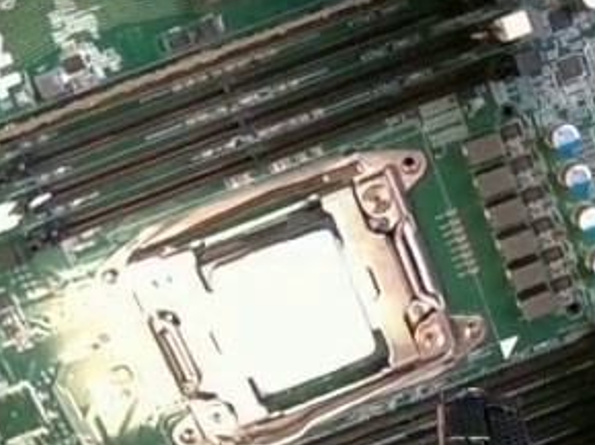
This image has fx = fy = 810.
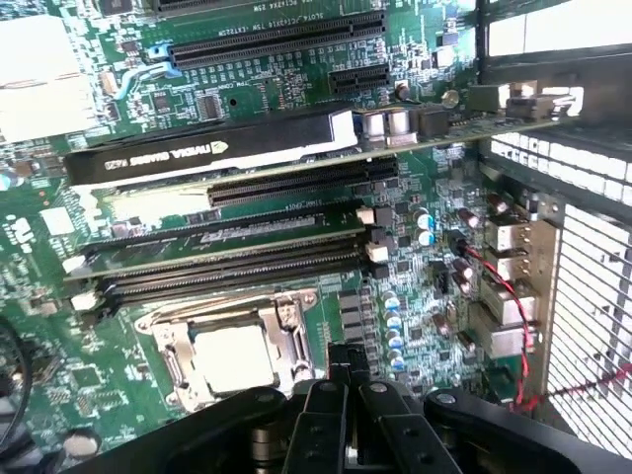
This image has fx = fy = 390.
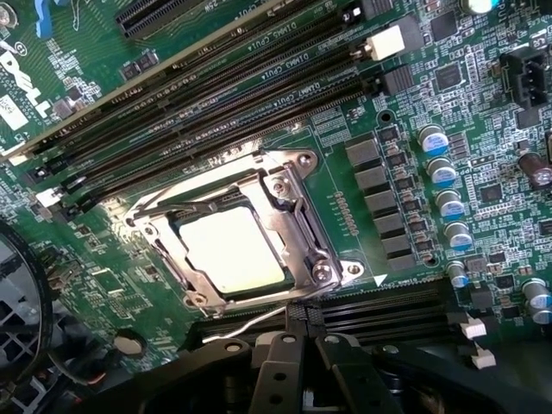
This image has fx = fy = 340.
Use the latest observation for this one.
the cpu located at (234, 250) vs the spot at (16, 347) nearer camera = the cpu located at (234, 250)
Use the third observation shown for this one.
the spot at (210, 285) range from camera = 16.8 centimetres
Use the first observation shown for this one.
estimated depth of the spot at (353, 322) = 24.0 centimetres
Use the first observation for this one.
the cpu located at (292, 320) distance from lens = 24.1 centimetres
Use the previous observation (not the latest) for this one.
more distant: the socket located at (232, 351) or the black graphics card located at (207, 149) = the socket
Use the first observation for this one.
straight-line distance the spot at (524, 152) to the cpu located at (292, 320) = 8.4 centimetres
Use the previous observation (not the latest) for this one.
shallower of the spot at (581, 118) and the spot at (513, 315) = the spot at (581, 118)
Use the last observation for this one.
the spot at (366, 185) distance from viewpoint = 12.4 centimetres
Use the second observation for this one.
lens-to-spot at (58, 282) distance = 20.3 centimetres
